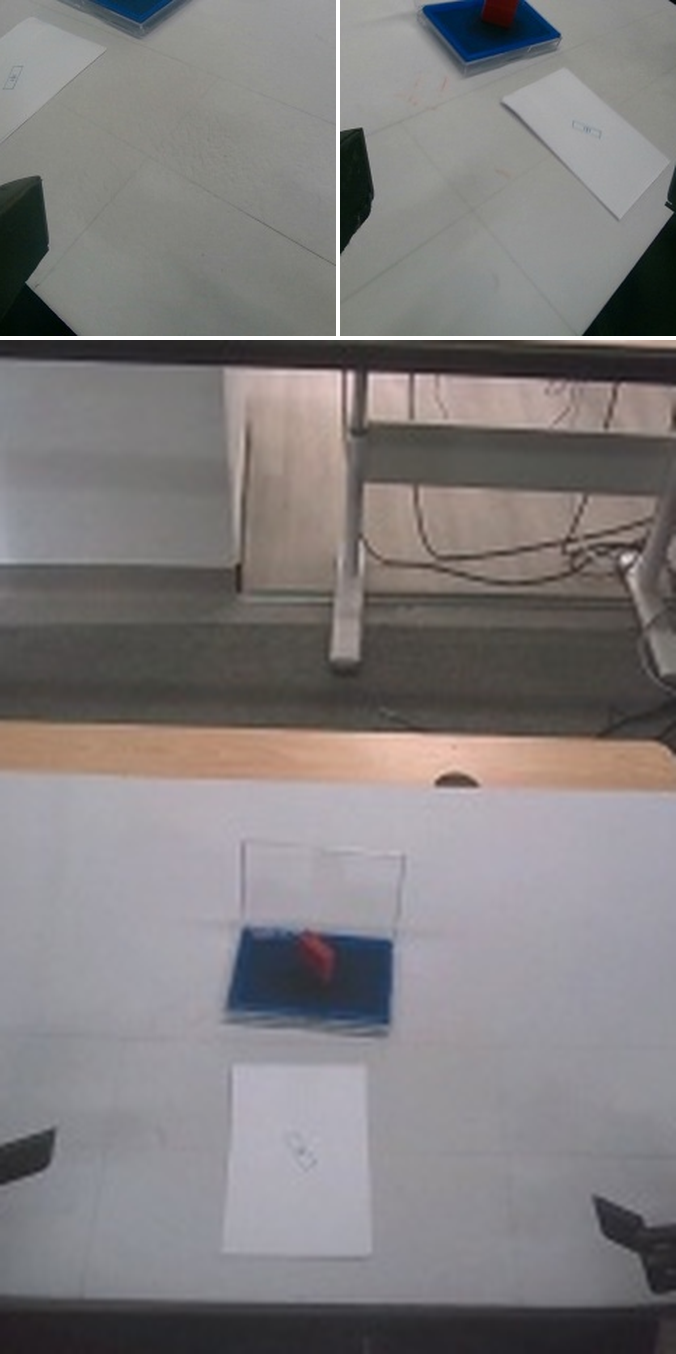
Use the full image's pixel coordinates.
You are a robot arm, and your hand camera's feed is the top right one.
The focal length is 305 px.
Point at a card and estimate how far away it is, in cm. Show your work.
Pixel: (584, 137)
Opposite edges: (535, 81), (644, 190)
Size in the image = √((644 − 535)² + (190 − 81)²) = 154 px
Physical size ≈ 14.8 cm
Depth = focal length × physical size ÷ size in the image = 305 × 14.8 ÷ 154 = 29.3 cm
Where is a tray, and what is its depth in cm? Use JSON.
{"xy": [483, 35], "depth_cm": 30.5}
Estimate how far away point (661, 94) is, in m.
0.366
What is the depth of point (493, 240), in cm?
20.8
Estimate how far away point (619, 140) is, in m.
0.299
